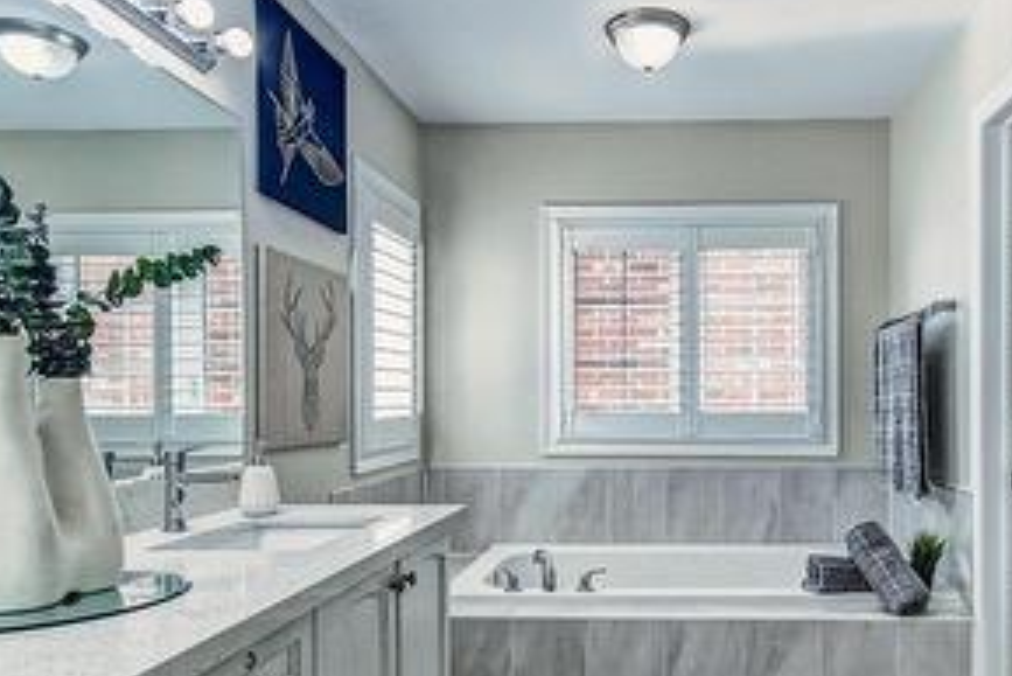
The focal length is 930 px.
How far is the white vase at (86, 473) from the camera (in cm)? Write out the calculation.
Opposite edges: (58, 379), (100, 590)
True span ≈ 32.0 cm
Span in the image = √((100 - 58)² + (590 - 379)²) = 215 px
Depth = focal length × true span / span in the image = 930 × 32.0 / 215 = 138.4 cm
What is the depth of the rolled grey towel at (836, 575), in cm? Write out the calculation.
Opposite edges: (801, 584), (870, 587)
True span ≈ 25.1 cm
Span in the image = √((870 - 801)² + (587 - 584)²) = 69 px
Depth = focal length × true span / span in the image = 930 × 25.1 / 69 = 338.3 cm
